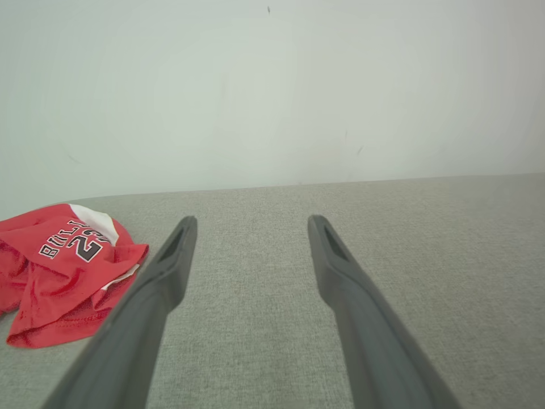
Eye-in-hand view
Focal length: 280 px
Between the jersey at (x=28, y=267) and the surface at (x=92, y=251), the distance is 6.4 cm.
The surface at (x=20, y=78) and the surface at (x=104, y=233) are 42.0 cm apart.
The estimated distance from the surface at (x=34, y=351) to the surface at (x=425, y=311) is 28.8 cm.
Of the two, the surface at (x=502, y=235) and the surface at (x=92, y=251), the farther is the surface at (x=502, y=235).
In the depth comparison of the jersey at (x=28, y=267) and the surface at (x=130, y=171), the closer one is the jersey at (x=28, y=267).
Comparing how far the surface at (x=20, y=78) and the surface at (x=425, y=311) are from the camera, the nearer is the surface at (x=425, y=311).
